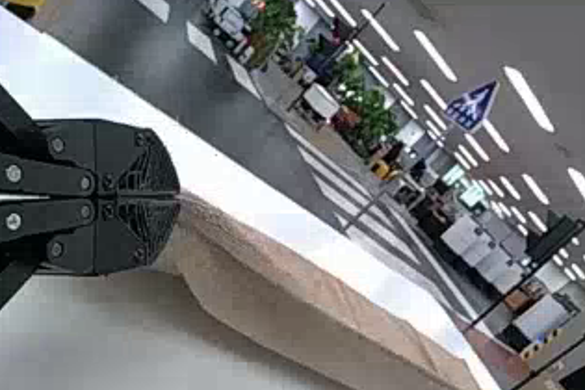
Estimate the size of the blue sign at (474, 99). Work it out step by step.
True size ≈ 42.4 cm
Edges: (458, 124), (484, 85)
Size in pixels = √((484 - 458)² + (124 - 85)²) = 47 px
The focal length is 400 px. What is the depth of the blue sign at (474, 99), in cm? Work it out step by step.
Distance from the camera = focal length × true size / size in pixels = 400 × 42.4 / 47 = 360.9 cm
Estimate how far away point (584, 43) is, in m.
3.38
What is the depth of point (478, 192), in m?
7.60
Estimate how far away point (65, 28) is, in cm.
295.9
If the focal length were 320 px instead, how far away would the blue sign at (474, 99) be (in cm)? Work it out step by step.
Distance from the camera = focal length × true size / size in pixels = 320 × 42.4 / 47 = 288.7 cm
